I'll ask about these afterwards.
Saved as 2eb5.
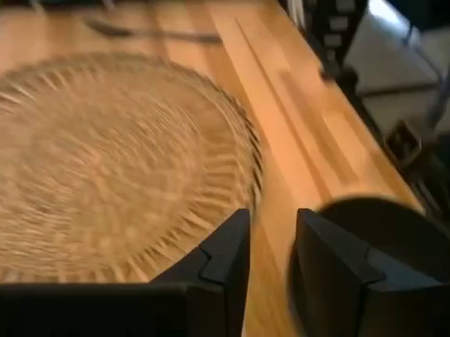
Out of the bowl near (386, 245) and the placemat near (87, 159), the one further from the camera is the placemat.
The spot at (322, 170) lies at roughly 35.5 centimetres from the camera.
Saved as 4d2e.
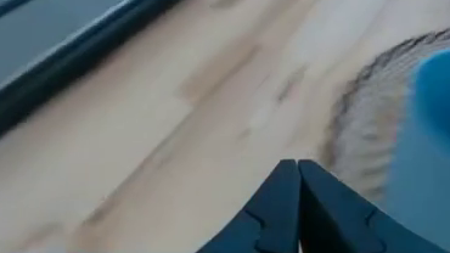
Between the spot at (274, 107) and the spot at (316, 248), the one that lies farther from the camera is the spot at (274, 107).
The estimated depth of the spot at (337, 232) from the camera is 6.7 centimetres.
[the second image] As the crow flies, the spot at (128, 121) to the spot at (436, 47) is 27.3 centimetres.
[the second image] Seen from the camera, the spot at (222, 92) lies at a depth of 31.7 centimetres.
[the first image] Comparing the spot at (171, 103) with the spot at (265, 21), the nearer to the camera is the spot at (171, 103).
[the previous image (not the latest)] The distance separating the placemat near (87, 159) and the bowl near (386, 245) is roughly 32.6 centimetres.
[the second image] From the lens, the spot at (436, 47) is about 33.5 centimetres away.
